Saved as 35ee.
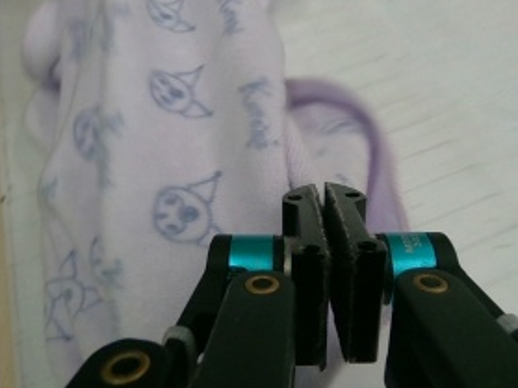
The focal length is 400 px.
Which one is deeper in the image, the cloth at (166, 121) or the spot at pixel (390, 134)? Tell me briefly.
The spot at pixel (390, 134) is the farther one.
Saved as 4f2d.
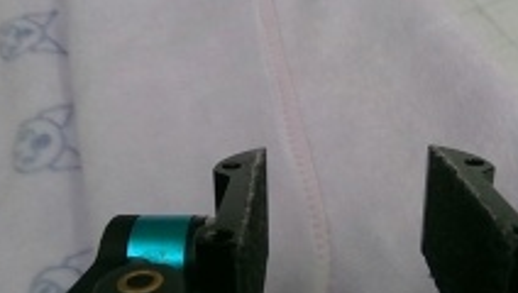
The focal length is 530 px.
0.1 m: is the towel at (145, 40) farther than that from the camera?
yes
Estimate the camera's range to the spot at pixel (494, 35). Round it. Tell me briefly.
Close to 0.18 m.
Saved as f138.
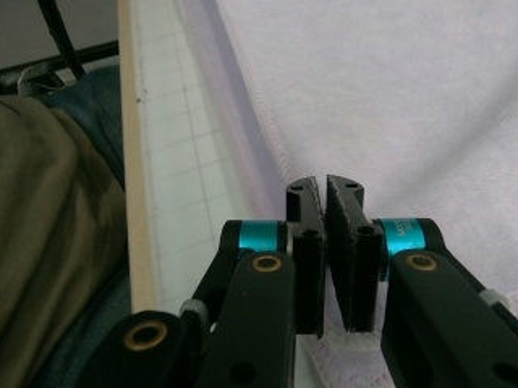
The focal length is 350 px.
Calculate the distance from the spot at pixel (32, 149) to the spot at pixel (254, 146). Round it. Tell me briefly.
I get 0.19 m.
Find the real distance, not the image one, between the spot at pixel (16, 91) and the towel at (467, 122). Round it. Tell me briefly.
Looks like 1.26 m.
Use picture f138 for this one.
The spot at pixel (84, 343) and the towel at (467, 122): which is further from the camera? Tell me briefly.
The more distant is the spot at pixel (84, 343).
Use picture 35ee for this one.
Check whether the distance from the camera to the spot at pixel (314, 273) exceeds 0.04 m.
yes
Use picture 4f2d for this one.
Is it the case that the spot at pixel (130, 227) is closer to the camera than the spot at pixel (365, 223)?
yes
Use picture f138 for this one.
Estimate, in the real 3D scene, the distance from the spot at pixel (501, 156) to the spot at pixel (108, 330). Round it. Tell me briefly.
Looks like 0.24 m.
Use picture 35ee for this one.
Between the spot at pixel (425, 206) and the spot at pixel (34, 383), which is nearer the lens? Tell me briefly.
The spot at pixel (34, 383) is the nearer one.
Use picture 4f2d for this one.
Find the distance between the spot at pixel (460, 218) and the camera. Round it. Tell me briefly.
0.09 m, roughly.
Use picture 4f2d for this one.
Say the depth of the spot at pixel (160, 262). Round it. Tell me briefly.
Somewhere near 0.08 m.
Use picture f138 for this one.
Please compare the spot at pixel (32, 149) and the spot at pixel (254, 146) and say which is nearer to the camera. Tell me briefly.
I'd say the spot at pixel (254, 146).
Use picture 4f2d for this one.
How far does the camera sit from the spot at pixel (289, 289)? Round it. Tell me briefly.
Looks like 0.13 m.
